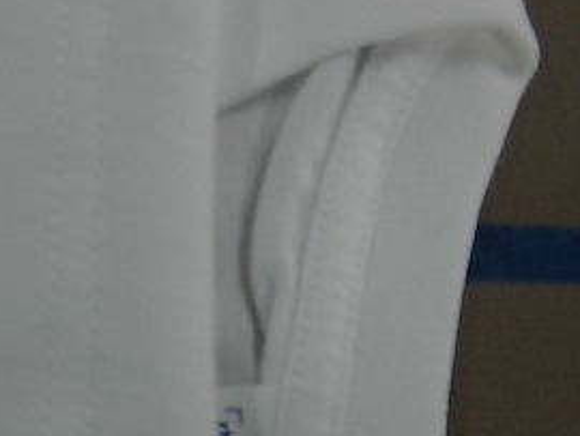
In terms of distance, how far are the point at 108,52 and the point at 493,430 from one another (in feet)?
0.28

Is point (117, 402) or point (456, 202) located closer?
point (117, 402)

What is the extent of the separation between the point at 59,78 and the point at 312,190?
0.142 ft

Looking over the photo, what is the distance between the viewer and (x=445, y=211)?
168 mm

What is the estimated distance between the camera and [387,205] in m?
0.17

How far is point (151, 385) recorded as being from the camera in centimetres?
14.6

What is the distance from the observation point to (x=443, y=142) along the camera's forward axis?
0.560 feet

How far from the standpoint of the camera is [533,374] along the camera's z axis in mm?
170

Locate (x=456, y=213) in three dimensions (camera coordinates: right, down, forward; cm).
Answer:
(2.7, -0.1, 16.9)

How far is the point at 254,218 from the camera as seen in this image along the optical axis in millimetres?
156

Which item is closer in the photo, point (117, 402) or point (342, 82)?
point (117, 402)

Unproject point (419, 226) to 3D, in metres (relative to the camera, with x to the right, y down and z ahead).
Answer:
(0.021, 0.002, 0.166)

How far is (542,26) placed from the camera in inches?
7.19

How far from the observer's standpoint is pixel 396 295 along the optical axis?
16.2 cm

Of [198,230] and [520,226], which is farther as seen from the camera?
[520,226]

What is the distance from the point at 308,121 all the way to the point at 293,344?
0.04 meters

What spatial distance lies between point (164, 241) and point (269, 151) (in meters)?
0.02

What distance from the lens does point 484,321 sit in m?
0.17

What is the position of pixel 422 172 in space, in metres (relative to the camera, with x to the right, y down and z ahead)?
(0.021, -0.007, 0.168)
